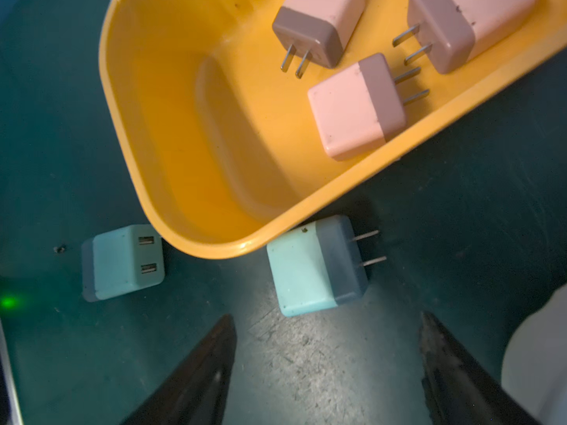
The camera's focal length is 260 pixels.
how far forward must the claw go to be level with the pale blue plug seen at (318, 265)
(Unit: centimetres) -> Roughly 4 cm.
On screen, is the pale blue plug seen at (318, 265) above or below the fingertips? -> Above.
